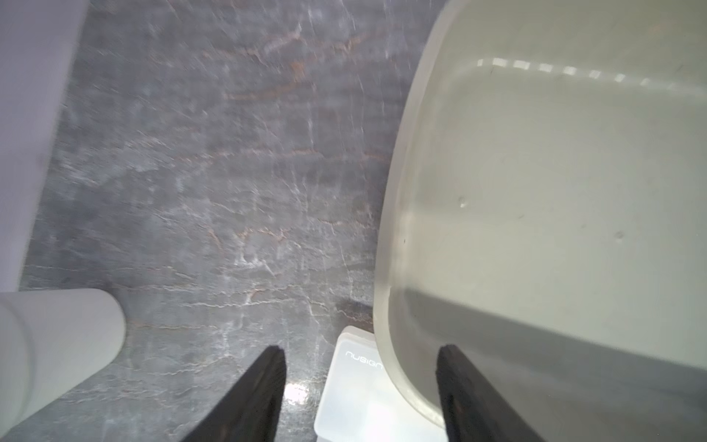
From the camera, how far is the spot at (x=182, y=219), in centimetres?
The distance between the lens and the spot at (x=182, y=219) is 22.1 cm.
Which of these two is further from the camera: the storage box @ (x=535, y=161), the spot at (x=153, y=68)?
Between the storage box @ (x=535, y=161) and the spot at (x=153, y=68), the one lying at greater depth is the spot at (x=153, y=68).
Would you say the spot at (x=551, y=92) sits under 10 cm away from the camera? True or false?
false
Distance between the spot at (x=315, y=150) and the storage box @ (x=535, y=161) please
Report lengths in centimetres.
The real-world distance between the spot at (x=315, y=150) and the storage box @ (x=535, y=161) is approximately 17.8 cm.
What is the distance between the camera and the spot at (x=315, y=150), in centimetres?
Measured from the camera, the spot at (x=315, y=150) is 21.4 cm away.
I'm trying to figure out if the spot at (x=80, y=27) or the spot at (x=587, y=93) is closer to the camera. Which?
Of the spot at (x=80, y=27) and the spot at (x=587, y=93), nearest the camera position is the spot at (x=587, y=93).
